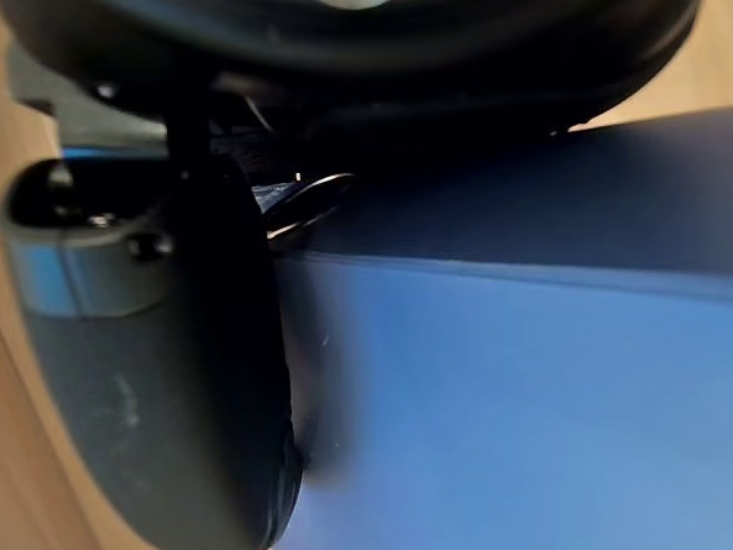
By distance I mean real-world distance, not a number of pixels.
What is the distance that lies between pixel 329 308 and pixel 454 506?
0.166ft

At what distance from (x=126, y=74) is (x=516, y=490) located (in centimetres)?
8.7

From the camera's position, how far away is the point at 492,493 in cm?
6.6

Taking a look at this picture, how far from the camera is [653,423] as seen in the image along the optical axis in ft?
0.115

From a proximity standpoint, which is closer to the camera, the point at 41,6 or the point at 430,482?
the point at 41,6

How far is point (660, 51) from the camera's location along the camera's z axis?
2.72 inches

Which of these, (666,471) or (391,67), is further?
(391,67)

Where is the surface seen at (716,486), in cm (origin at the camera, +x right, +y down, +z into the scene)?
(3.2, 1.9, 3.3)

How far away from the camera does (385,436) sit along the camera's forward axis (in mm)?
68

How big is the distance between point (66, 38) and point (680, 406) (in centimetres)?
8.3

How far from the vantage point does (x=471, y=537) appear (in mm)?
77

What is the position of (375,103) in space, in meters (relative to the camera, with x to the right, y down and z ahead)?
(0.001, -0.030, 0.065)

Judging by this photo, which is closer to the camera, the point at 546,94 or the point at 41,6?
the point at 41,6

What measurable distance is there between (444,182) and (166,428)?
0.218 feet

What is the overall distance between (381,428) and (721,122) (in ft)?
0.256

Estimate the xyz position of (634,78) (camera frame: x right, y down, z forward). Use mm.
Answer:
(50, -37, 71)

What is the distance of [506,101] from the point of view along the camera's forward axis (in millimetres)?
69

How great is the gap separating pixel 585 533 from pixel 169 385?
6.7cm

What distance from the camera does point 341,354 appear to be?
0.222 ft

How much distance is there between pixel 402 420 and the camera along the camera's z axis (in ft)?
0.201

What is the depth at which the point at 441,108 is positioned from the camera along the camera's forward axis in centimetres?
6.9
